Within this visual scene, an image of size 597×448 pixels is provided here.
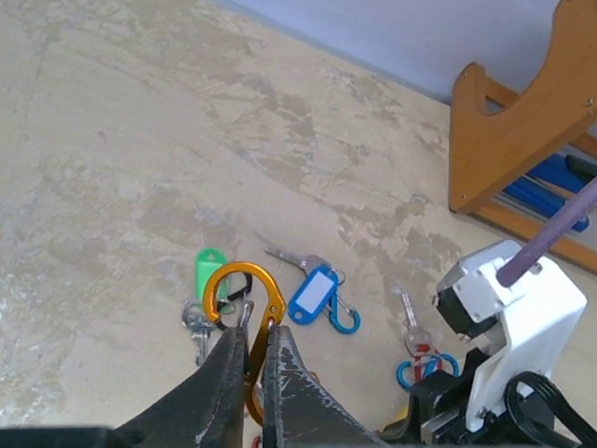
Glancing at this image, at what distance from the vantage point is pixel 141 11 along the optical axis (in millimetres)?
449

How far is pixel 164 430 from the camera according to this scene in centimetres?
7.3

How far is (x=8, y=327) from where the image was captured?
0.288 metres

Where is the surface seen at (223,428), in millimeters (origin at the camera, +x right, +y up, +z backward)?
(-11, -30, -75)

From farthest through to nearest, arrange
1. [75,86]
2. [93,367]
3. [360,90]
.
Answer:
[360,90], [75,86], [93,367]

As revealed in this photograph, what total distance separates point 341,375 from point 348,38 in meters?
0.358

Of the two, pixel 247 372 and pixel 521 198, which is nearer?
pixel 247 372

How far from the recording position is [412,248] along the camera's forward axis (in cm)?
44.9

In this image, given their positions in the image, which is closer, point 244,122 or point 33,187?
point 33,187

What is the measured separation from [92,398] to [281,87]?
12.16 inches

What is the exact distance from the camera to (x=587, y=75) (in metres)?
0.386

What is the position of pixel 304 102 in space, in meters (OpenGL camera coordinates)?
(0.005, 0.110, -0.480)

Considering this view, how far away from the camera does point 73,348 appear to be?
0.298 metres

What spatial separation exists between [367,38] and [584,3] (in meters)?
0.204

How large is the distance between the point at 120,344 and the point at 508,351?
21.9 centimetres

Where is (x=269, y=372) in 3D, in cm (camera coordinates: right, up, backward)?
(-0.6, -3.0, -10.3)

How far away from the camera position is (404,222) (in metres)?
0.460

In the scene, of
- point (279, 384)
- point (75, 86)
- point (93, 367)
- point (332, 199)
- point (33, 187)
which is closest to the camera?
point (279, 384)

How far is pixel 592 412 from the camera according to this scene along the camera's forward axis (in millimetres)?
447

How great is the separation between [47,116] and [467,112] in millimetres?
386

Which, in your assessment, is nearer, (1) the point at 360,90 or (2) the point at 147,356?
(2) the point at 147,356

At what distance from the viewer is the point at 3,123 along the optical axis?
1.138 ft

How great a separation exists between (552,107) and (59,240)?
1.221 ft
